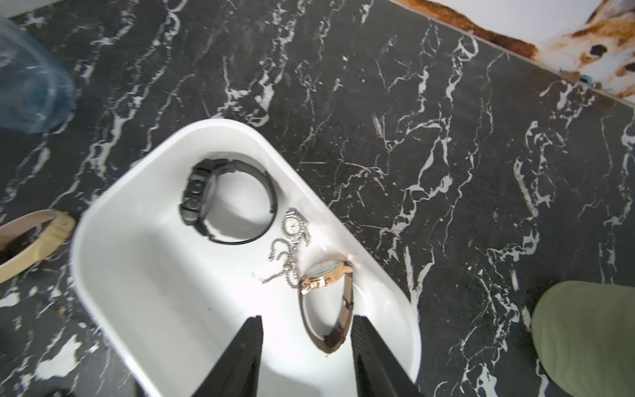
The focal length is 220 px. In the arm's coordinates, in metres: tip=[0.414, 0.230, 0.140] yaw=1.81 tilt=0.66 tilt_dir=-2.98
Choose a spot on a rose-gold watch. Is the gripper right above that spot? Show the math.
Rose-gold watch: pixel (327, 272)
Going straight down, the gripper lands at: (303, 285)
Error right in the picture: about 0.020 m
Error up in the picture: about 0.012 m
Picture right, in the arm's axes = (cos(yaw), sin(yaw)) = (cos(1.81), sin(1.81)) = (-0.237, 0.972)
Picture up, in the arm's axes = (-sin(yaw), cos(yaw)) = (-0.972, -0.237)
Move = error right * picture right + error up * picture up = 0.020 * (-0.237, 0.972) + 0.012 * (-0.972, -0.237) = (-0.016, 0.017) m
Target = tip + move = (0.414, 0.230) + (-0.016, 0.017) = (0.398, 0.247) m
Distance to move = sqrt((-0.016)^2 + 0.017^2) = 0.023 m
Lined up (within 0.02 m)? 0.023 >= 0.02, so no
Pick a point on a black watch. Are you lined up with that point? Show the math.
Black watch: pixel (195, 207)
Going straight down, the gripper lands at: (303, 285)
Error right in the picture: about -0.090 m
Error up in the picture: about 0.061 m
Picture right, in the arm's axes = (cos(yaw), sin(yaw)) = (cos(1.81), sin(1.81)) = (-0.237, 0.972)
Picture up, in the arm's axes = (-sin(yaw), cos(yaw)) = (-0.972, -0.237)
Move = error right * picture right + error up * picture up = -0.090 * (-0.237, 0.972) + 0.061 * (-0.972, -0.237) = (-0.038, -0.102) m
Target = tip + move = (0.414, 0.230) + (-0.038, -0.102) = (0.376, 0.128) m
Distance to move = sqrt((-0.038)^2 + (-0.102)^2) = 0.109 m
Lined up (within 0.02 m)? 0.109 >= 0.02, so no
